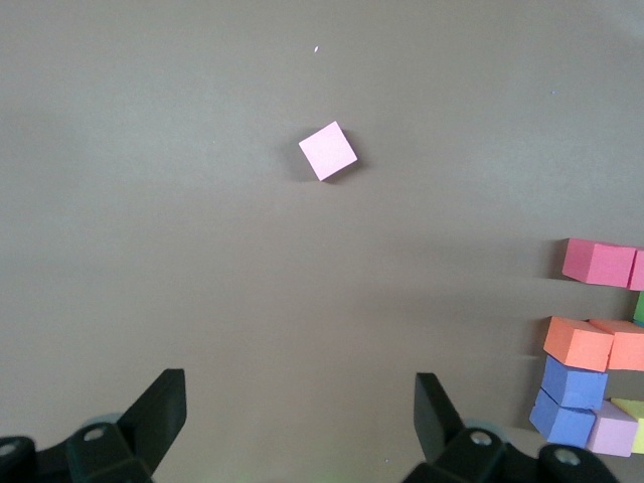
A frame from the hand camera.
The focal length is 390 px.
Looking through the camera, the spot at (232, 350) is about sixty-five centimetres away.
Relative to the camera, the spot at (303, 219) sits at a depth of sixty-two centimetres.
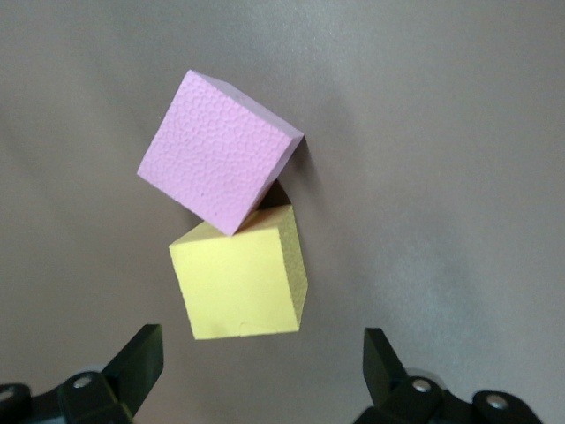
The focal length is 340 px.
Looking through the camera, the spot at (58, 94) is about twenty-four centimetres away.
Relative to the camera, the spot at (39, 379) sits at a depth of thirty-one centimetres.
